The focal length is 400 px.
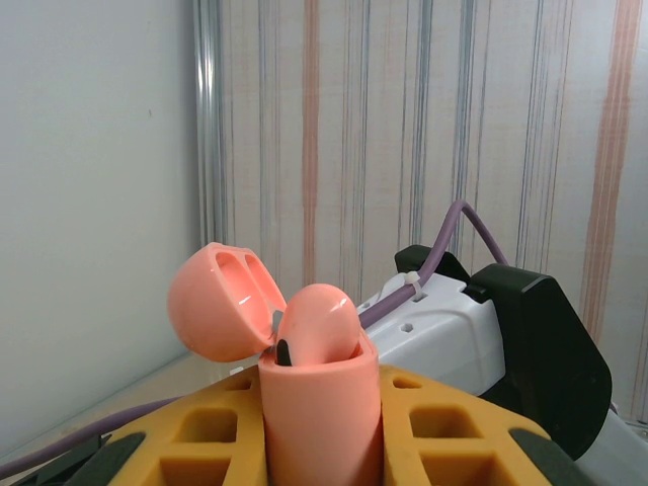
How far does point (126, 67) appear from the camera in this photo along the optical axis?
76.8 cm

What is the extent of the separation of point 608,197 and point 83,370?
0.972 metres

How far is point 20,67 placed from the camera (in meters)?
0.604

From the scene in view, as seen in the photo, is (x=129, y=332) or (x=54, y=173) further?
(x=129, y=332)

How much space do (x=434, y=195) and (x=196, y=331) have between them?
0.711 meters

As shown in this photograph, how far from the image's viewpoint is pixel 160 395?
71.4cm

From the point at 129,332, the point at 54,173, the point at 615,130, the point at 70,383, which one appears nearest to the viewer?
the point at 615,130

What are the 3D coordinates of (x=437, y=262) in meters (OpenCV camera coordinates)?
(0.069, 0.013, 0.229)

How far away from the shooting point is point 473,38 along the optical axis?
2.219 ft

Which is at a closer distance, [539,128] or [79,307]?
[539,128]

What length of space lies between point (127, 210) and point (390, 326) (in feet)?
2.451

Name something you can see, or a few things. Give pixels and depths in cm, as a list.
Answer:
- open charging case [322, 436]: 6.2 cm

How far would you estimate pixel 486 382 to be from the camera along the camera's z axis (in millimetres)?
200

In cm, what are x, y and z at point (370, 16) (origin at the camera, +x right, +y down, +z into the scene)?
(9.5, -42.2, 73.9)

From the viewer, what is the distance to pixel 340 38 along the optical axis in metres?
0.767

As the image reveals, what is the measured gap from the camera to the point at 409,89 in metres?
0.730

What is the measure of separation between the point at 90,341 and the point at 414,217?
0.666 metres

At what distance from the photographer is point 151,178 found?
0.848 metres
